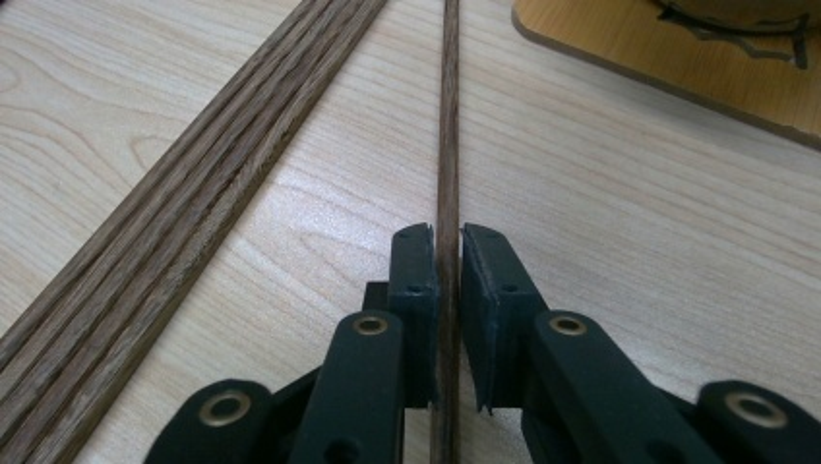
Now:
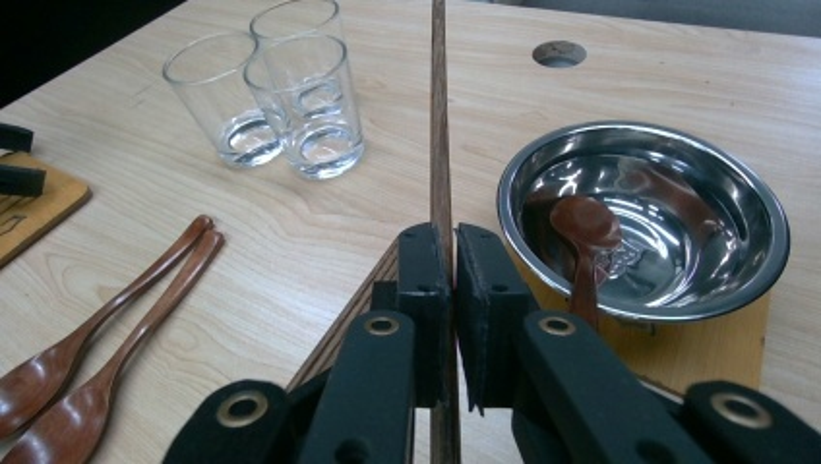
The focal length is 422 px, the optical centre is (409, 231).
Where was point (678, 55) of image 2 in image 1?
out of view
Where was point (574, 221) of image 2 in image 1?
out of view
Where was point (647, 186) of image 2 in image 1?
out of view
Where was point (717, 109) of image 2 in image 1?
out of view
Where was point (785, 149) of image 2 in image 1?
out of view
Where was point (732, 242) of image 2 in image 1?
out of view
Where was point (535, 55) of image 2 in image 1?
out of view
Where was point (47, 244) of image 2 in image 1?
out of view
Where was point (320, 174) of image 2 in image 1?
out of view
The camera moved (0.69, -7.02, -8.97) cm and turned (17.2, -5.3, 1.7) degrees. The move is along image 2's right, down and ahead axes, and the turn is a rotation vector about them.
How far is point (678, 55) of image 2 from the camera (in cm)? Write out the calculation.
Same point in image 1: out of view, so can't triangulate
Estimated depth ≈ 37.5 cm
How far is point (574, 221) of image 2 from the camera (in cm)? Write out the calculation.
Same point in image 1: out of view, so can't triangulate
Estimated depth ≈ 24.7 cm
